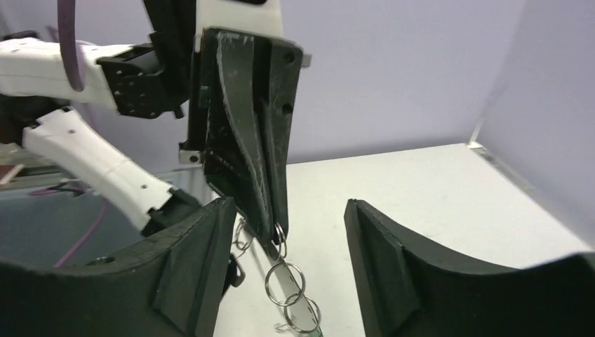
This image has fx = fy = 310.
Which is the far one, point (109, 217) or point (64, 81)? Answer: Looks like point (109, 217).
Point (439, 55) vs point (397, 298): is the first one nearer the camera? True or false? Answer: false
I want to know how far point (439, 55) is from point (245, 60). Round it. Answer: 0.67 m
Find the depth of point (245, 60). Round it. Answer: It's 0.18 m away.
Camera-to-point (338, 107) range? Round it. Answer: The camera is 0.73 m from point (338, 107).
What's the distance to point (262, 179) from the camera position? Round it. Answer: It's roughly 0.17 m from the lens.
